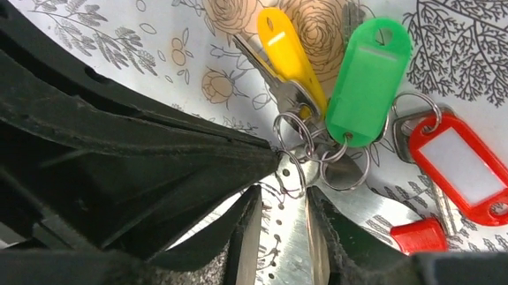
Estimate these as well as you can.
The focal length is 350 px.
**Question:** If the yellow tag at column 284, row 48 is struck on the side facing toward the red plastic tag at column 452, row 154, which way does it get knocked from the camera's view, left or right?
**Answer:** left

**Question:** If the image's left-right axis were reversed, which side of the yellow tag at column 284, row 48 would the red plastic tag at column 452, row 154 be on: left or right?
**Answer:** left

